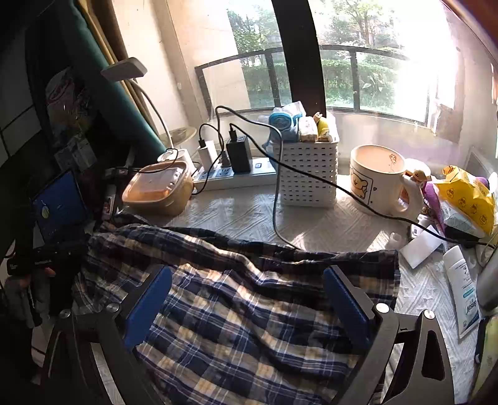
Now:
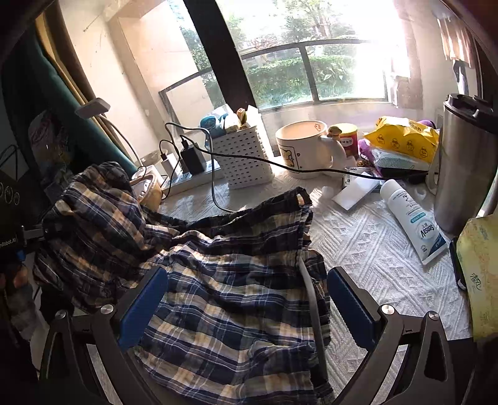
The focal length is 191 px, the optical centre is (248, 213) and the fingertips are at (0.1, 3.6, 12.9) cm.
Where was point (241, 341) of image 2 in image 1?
[293, 404]
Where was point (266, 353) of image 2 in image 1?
out of view
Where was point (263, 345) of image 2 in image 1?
out of view
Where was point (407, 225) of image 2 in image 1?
[459, 298]
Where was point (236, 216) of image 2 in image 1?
[305, 258]
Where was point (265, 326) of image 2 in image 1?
[324, 395]
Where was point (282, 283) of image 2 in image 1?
[345, 348]
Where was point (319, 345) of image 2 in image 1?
out of view
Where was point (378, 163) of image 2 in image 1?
[447, 221]
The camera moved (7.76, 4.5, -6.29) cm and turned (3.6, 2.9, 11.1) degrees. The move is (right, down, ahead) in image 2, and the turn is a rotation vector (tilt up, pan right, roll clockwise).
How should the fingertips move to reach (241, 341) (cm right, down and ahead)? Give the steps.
Same point in image 1: (293, 404)
Lens distortion: too large to triangulate
Depth: about 16.0 cm
Right of the camera: about -0.7 cm
Down from the camera: about 12.8 cm
Offset = (right, down, depth) - fingertips = (-0.7, 12.8, 16.0) - (0.1, 3.6, 12.9) = (-0.8, 9.2, 3.1) cm
If I closed now, would that point be between the fingertips? no
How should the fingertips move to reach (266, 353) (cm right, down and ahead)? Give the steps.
Same point in image 1: out of view, so can't triangulate
Depth: about 12.2 cm
Right of the camera: about 1.5 cm
Down from the camera: about 11.2 cm
Offset = (right, down, depth) - fingertips = (1.5, 11.2, 12.2) - (0.1, 3.6, 12.9) = (1.4, 7.6, -0.7) cm
If I closed now, would that point be between the fingertips? no
